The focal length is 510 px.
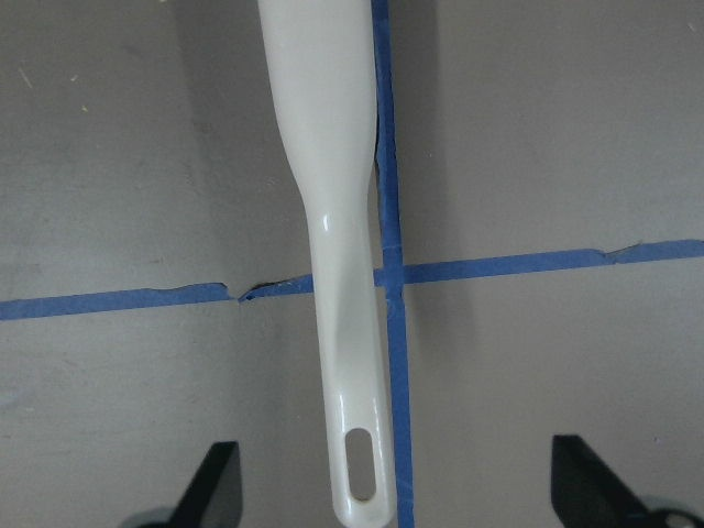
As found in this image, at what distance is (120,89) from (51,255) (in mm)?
87

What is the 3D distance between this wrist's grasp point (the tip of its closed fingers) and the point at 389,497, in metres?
0.041

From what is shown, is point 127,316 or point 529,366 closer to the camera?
point 127,316

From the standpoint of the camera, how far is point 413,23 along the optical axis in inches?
8.81

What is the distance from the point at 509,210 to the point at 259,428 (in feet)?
0.579

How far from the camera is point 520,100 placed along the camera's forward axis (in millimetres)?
236

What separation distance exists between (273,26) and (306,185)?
5.4 cm

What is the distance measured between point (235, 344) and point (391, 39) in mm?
166

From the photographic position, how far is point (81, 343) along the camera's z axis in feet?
0.854

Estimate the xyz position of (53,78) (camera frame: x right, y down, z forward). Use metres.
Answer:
(-0.131, -0.082, 0.223)

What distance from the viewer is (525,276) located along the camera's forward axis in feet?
0.861

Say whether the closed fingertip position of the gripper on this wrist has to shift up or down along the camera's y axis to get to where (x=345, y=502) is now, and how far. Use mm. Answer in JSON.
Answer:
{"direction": "down", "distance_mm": 29}

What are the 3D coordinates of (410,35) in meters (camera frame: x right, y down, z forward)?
(0.025, -0.102, 0.225)

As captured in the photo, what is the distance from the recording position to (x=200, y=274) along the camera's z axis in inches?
9.95

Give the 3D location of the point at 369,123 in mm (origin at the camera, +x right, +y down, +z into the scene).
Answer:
(6, -52, 185)

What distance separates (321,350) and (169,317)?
10.8 cm

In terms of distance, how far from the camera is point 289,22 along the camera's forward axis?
17.1 cm

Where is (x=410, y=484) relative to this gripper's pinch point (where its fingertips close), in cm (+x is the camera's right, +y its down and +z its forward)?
(2.1, 7.0, 13.7)

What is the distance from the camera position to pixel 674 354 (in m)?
0.281

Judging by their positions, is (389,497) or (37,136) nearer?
(389,497)

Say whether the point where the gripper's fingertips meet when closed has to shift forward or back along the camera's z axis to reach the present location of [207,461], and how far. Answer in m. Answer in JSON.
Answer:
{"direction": "back", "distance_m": 0.028}

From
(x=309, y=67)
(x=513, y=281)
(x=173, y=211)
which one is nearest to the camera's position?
(x=309, y=67)

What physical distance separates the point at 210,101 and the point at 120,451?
7.65 inches

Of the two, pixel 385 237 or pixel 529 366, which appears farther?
pixel 529 366

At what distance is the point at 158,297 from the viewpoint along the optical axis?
0.838 ft

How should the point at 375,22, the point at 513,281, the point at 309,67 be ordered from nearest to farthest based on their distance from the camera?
the point at 309,67 < the point at 375,22 < the point at 513,281

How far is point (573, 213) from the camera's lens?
254mm
